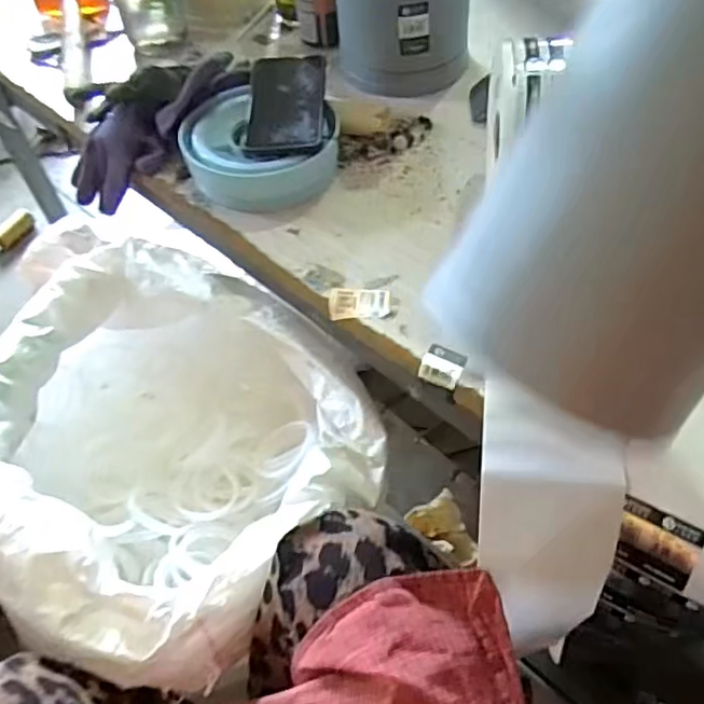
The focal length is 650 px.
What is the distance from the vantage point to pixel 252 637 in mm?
505

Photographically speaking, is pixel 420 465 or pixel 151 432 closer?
pixel 151 432

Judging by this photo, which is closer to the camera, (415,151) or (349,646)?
(349,646)

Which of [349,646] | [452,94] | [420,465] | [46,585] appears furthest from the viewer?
[420,465]

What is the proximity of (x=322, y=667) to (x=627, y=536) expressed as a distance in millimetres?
228

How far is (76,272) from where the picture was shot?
2.155 feet

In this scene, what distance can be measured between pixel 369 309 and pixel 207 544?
0.254m

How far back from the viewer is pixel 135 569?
1.929 ft

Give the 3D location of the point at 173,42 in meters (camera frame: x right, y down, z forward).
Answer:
(-0.228, -0.395, 0.833)

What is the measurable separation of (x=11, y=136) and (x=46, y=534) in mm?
797

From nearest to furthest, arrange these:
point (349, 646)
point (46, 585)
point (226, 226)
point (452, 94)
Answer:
1. point (349, 646)
2. point (46, 585)
3. point (226, 226)
4. point (452, 94)

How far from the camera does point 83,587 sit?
1.543 ft

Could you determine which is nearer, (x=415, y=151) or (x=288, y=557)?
(x=288, y=557)

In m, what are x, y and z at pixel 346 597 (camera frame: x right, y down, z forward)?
(-0.004, 0.167, 0.442)

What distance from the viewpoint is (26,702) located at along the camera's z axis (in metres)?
0.418

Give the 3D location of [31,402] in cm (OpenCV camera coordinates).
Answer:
(-28.3, 4.5, 58.2)

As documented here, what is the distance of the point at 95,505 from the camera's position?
23.72 inches

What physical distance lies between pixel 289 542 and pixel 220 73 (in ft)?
1.549

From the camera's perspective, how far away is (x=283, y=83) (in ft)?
2.246

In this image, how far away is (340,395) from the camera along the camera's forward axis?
1.965 ft

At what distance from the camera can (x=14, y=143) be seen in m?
1.045

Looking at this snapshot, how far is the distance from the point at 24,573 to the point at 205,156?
0.402 metres

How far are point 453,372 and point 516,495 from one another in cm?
10.6
